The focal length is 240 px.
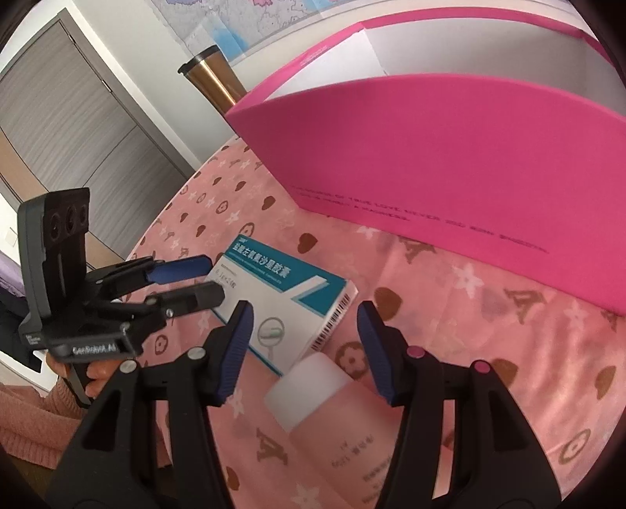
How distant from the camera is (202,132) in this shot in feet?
3.159

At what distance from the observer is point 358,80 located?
2.73 inches

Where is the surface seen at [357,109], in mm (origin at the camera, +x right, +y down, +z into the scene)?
(21, -53, 81)

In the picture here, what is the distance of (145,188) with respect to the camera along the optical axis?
113.7 cm

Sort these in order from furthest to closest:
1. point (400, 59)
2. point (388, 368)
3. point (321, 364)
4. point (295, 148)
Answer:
point (400, 59), point (295, 148), point (321, 364), point (388, 368)

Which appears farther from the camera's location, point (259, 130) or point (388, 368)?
point (259, 130)

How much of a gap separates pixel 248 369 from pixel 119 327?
3.40 inches

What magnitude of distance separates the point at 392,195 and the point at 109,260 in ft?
4.993

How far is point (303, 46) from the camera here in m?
0.319

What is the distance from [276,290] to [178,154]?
139.3 centimetres

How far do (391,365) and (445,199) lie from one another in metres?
0.074

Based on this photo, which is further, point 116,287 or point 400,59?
point 400,59

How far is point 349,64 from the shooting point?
21.1 centimetres

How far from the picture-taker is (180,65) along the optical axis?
0.554m

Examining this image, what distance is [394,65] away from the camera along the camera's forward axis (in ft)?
0.772

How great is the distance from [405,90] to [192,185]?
1.330 feet

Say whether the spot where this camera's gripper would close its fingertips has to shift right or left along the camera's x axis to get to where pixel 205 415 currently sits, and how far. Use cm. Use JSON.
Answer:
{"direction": "left", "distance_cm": 2.9}

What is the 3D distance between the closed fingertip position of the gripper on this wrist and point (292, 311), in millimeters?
9

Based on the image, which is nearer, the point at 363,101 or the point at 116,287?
the point at 363,101

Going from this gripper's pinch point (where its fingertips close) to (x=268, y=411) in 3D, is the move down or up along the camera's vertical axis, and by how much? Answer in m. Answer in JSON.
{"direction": "down", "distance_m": 0.063}

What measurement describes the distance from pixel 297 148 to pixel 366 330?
0.103m

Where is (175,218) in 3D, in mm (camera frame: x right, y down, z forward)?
(-209, -44, 349)

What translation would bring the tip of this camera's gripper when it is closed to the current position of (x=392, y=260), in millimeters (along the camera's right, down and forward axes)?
(54, -27, 14)

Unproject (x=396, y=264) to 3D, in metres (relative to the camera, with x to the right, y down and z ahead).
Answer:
(0.057, 0.011, 0.140)

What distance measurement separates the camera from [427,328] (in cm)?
10.9

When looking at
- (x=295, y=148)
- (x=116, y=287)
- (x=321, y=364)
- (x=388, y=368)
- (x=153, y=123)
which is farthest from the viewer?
(x=153, y=123)

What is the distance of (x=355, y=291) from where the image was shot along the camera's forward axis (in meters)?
0.138
